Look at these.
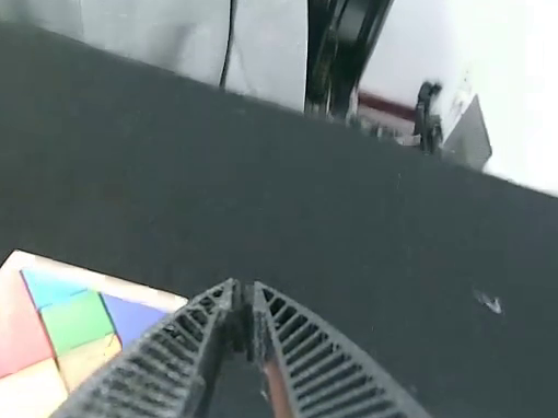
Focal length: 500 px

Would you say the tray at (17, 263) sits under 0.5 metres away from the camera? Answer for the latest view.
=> Yes.
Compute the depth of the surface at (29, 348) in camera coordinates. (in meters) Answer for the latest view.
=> 0.286
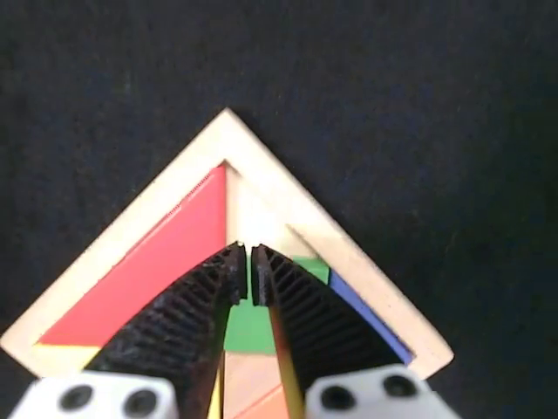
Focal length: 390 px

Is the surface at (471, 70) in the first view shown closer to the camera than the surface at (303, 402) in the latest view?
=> No.
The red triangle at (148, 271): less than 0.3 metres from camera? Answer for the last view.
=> Yes.
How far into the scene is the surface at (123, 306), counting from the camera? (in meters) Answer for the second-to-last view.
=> 0.313
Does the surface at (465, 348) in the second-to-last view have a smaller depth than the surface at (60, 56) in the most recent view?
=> No.
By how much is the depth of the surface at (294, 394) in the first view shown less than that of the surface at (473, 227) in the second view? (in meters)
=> 0.053
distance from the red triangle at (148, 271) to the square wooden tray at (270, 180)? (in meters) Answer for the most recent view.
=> 0.054
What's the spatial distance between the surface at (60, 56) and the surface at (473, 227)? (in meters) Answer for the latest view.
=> 0.149
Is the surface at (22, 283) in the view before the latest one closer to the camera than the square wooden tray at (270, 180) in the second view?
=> No.
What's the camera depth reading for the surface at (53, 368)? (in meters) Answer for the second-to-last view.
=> 0.282
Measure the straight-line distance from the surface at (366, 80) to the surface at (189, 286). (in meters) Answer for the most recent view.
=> 0.083
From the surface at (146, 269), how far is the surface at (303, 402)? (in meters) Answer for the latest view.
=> 0.082
